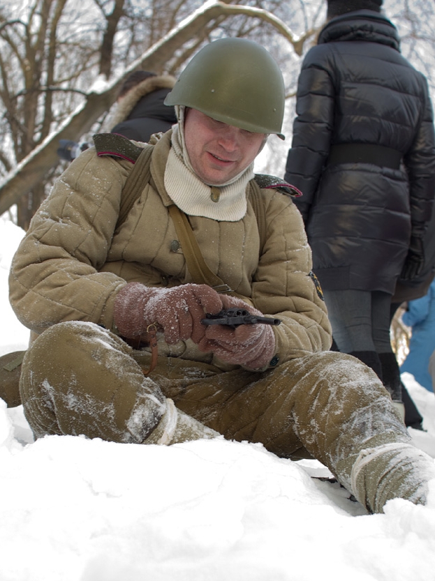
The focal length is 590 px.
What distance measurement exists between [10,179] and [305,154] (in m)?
6.28

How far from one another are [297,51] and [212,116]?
9.50m

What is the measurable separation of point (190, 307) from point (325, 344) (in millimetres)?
673

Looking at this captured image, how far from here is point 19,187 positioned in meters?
8.46

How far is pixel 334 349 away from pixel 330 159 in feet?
3.66

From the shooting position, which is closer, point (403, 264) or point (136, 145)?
point (136, 145)

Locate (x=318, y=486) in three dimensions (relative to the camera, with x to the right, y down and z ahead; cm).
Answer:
(27, 52, 155)

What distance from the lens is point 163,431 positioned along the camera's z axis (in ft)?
5.24

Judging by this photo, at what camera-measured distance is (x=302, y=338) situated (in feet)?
6.59

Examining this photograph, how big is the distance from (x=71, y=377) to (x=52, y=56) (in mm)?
10351

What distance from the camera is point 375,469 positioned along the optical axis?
135cm

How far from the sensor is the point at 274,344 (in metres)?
1.87

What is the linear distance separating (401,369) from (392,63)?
3688 mm

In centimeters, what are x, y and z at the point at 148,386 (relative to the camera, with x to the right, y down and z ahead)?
(-19, 27, 165)

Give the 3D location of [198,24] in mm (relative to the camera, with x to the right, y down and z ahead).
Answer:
(-308, -4359, 9623)

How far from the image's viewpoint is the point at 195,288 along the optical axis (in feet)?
5.65

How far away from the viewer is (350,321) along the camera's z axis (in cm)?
312

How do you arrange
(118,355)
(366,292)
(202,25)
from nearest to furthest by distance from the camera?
1. (118,355)
2. (366,292)
3. (202,25)

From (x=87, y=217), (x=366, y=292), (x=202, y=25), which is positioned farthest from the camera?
(x=202, y=25)

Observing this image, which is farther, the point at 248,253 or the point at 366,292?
the point at 366,292

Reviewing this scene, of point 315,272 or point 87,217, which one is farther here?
point 315,272

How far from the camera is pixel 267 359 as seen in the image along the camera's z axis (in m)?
1.87

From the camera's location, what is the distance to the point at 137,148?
219 centimetres
